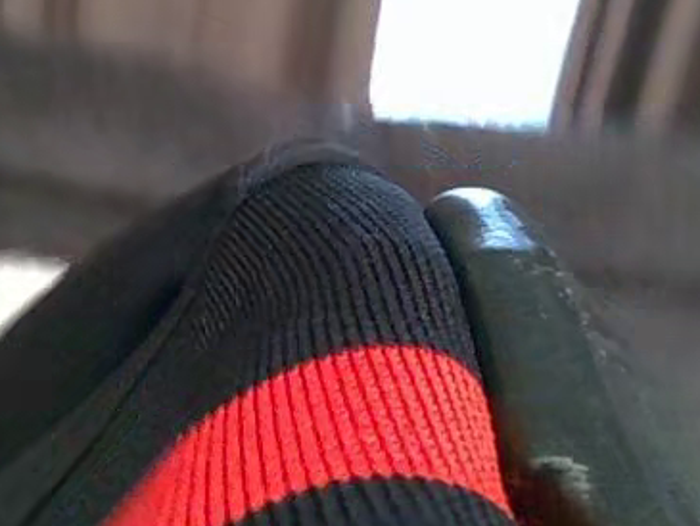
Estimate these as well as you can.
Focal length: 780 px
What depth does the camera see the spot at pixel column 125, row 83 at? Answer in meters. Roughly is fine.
0.98 m

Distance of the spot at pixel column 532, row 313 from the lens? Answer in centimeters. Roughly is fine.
7 cm

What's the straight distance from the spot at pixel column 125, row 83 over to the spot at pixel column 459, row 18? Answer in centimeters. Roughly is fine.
54 cm

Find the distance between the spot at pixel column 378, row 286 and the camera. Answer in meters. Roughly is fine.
0.07 m

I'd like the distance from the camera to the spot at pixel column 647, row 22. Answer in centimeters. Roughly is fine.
119 cm

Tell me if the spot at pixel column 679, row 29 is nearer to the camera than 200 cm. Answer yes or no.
yes

